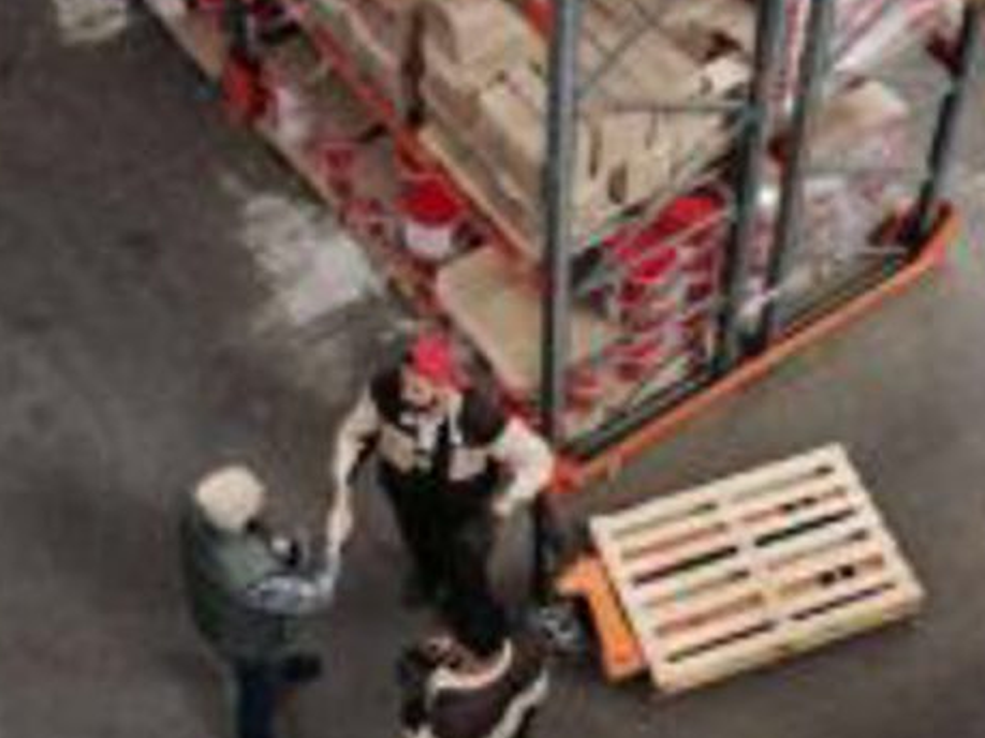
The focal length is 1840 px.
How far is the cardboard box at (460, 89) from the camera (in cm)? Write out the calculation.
Opposite edges: (422, 51), (492, 81)
Physical span ≈ 29.9 cm
Span in the image = √((492 - 422)² + (81 - 51)²) = 76 px
Distance = focal length · physical span / span in the image = 1840 · 29.9 / 76 = 723.9 cm
